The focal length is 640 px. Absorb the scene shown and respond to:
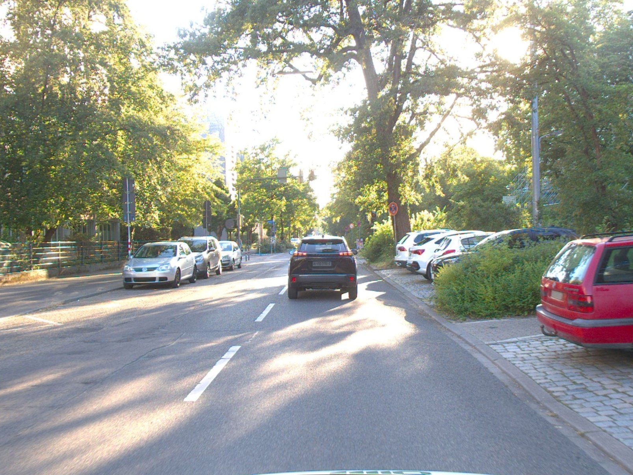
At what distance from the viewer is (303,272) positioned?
604 inches

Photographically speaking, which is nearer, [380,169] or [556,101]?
[556,101]

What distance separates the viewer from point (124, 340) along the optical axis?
10.1 metres

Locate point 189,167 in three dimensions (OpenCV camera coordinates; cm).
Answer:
(-770, -408, 3925)

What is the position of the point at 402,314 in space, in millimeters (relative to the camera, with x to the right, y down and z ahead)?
(1768, 1504, 13009)

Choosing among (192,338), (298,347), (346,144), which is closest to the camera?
(298,347)

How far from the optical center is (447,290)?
1301 centimetres

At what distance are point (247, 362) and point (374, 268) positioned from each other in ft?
74.1

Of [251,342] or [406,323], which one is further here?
[406,323]

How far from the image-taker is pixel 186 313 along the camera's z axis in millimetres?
13582

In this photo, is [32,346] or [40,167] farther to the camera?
[40,167]

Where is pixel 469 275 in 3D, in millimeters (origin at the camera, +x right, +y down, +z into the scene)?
(3195, 750, 13236)

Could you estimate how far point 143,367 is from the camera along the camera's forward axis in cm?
780

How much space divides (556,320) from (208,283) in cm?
1680

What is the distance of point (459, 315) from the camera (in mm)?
12724

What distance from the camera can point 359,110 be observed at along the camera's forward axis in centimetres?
2505

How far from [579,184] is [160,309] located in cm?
1233

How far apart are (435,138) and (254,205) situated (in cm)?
5192

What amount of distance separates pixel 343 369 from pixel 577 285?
2.88m

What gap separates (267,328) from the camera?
10932 millimetres

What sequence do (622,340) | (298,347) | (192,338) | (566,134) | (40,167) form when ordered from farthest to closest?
(40,167) > (566,134) > (192,338) > (298,347) > (622,340)

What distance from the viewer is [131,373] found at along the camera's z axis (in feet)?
24.3

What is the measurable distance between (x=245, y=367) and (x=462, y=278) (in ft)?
22.7
